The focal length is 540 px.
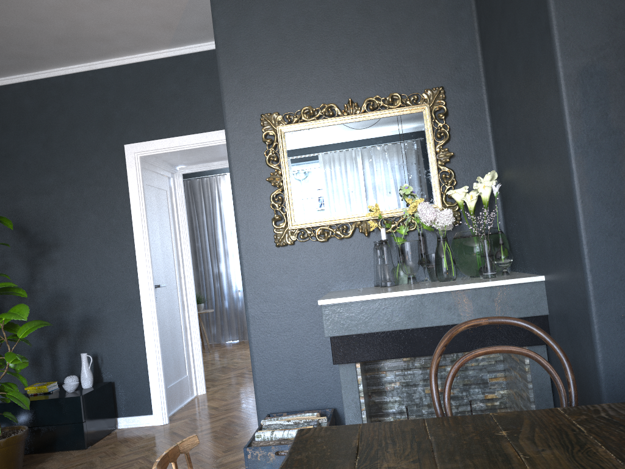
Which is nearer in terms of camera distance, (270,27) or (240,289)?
(270,27)

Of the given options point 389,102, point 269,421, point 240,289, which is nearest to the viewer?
point 269,421

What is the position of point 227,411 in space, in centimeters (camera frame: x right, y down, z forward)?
(-70, 140, 448)

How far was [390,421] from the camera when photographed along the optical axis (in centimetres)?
136

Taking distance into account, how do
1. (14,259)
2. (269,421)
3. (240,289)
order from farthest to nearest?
1. (240,289)
2. (14,259)
3. (269,421)

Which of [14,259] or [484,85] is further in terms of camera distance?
[14,259]

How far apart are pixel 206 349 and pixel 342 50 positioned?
6.24 metres

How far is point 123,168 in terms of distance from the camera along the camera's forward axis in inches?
175

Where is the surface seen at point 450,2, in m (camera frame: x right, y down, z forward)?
(0.77, -1.35, 3.02)

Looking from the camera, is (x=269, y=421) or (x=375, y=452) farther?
(x=269, y=421)

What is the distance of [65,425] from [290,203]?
2.40 m

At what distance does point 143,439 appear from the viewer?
398 centimetres

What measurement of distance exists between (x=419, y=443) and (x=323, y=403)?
1.94 m

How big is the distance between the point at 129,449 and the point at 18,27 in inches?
119

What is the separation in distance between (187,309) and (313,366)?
8.15 feet

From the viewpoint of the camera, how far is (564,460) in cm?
101

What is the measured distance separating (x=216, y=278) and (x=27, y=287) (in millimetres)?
4586

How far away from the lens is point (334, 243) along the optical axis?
3074 millimetres

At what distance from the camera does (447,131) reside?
2.97 metres

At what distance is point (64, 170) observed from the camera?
4.51 m

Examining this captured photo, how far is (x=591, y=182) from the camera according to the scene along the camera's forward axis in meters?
1.86

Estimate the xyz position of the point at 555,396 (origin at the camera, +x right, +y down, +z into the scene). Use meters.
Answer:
(1.08, 0.68, 2.40)

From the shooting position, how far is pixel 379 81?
10.0 ft
